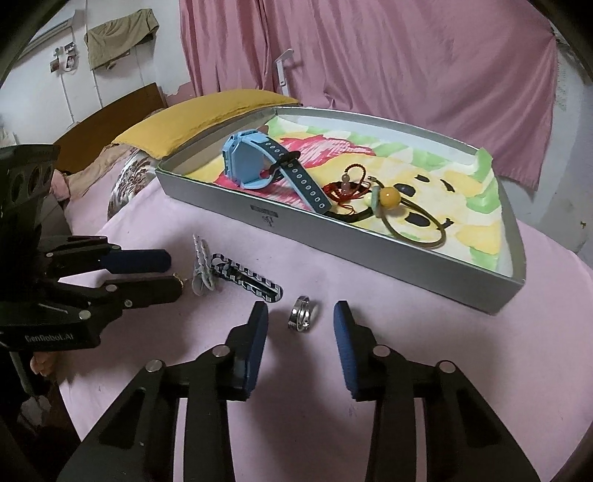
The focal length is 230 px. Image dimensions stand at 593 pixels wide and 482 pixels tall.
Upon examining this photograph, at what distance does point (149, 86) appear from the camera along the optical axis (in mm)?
1561

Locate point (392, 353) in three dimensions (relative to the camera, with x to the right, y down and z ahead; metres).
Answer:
(0.035, 0.038, 0.073)

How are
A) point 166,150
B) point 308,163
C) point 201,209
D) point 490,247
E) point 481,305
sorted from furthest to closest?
point 166,150 → point 308,163 → point 201,209 → point 490,247 → point 481,305

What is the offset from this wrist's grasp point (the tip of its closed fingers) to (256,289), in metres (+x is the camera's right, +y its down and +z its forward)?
(-0.028, -0.011, 0.015)

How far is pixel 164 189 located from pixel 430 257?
0.268 metres

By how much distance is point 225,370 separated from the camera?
70 millimetres

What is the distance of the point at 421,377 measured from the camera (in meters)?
0.063

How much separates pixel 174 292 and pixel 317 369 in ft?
0.333

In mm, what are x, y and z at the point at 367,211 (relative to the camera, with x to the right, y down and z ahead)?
(56, -31, 176)

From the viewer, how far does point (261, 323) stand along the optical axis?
0.099 metres

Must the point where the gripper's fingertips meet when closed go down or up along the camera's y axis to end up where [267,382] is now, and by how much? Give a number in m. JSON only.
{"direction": "down", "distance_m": 0.035}

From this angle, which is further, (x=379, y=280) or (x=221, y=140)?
(x=221, y=140)

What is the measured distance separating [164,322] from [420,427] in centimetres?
17.2

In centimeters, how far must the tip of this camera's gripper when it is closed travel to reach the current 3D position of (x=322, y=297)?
1.9

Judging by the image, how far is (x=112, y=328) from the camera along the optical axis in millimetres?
129

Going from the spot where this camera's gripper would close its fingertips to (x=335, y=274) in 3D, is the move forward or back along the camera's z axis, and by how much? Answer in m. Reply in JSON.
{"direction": "forward", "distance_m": 0.020}

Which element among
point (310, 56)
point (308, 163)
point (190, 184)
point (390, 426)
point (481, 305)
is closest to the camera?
point (390, 426)

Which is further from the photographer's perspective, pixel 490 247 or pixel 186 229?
pixel 186 229

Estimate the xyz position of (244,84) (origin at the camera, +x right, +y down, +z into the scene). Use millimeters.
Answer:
(-385, -1185, 1278)

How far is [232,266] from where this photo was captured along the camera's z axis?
0.154 m

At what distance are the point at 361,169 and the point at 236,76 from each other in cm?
163.9

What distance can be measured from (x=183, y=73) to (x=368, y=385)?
7.986 ft

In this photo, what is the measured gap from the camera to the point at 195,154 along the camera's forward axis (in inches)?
10.06

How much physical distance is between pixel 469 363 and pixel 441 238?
9.7cm

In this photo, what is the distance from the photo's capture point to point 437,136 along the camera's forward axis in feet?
0.825

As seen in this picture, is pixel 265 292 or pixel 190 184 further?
pixel 190 184

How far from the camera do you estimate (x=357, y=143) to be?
11.19 inches
